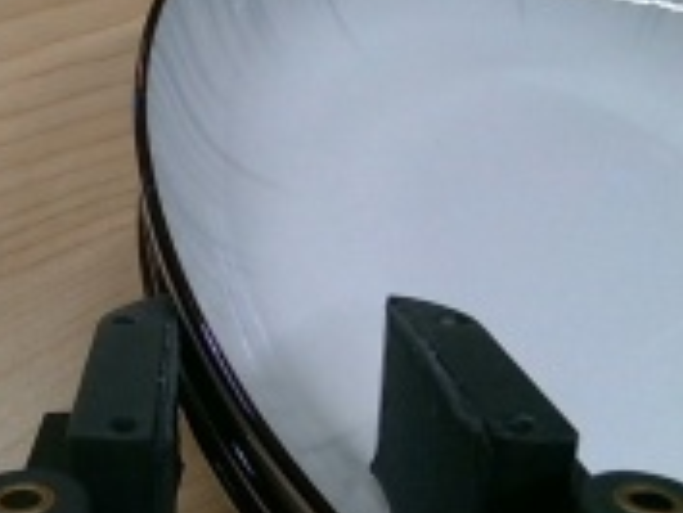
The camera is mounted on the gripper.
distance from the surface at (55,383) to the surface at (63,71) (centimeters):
8
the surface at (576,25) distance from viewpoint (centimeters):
21
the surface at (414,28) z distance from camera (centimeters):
19
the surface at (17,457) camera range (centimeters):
13
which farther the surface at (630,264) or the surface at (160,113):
surface at (630,264)
